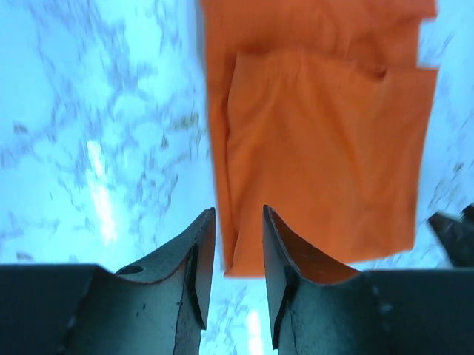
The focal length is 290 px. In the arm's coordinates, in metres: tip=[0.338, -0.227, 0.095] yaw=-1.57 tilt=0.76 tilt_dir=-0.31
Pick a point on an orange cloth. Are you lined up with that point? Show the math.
Orange cloth: pixel (320, 94)
Where the gripper would land if it went straight down: (209, 185)
Error right in the image ≈ 0.081 m
Error up in the image ≈ 0.070 m
Image right, in the arm's axes = (cos(yaw), sin(yaw)) = (cos(-1.57), sin(-1.57)) = (0.001, -1.000)
Image up, in the arm's axes = (-sin(yaw), cos(yaw)) = (1.000, 0.001)
Move = error right · image right + error up · image up = 0.081 · (0.001, -1.000) + 0.070 · (1.000, 0.001) = (0.070, -0.081) m
New position = tip + move = (0.338, -0.227) + (0.070, -0.081) = (0.408, -0.308) m
Length of the move = √(0.070² + (-0.081)²) = 0.107 m
Lined up (within 0.02 m)? 0.107 ≥ 0.02, so no
